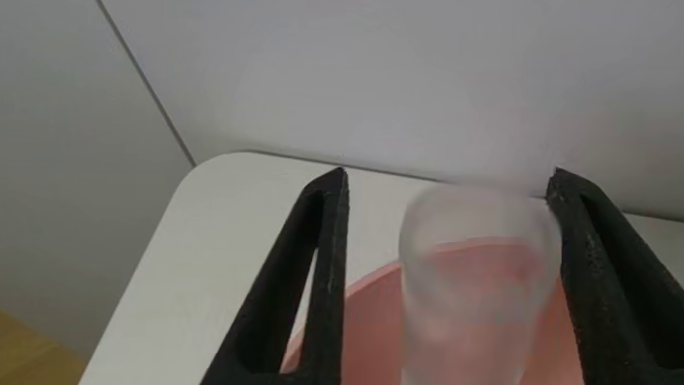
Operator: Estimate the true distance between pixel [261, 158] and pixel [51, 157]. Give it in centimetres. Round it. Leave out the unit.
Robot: 15
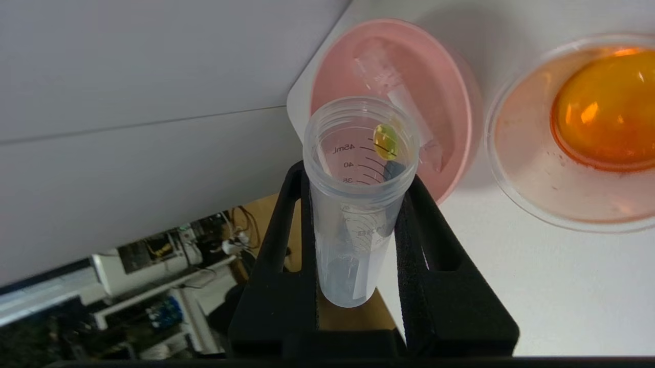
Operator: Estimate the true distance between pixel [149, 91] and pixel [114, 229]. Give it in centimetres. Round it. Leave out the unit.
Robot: 37
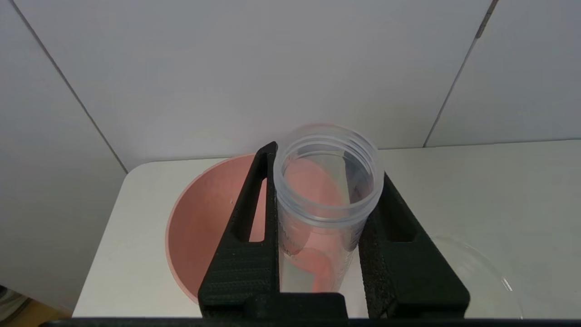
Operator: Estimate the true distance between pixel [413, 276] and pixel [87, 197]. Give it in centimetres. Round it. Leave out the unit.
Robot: 48
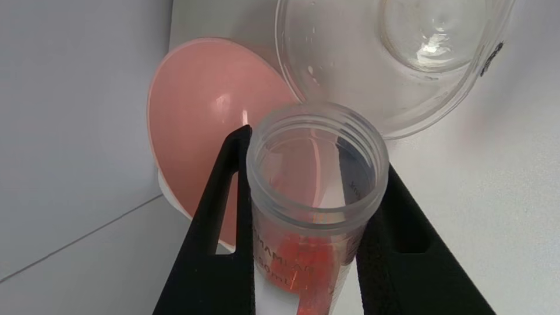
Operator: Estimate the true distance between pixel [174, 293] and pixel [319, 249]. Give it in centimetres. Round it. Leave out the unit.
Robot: 4
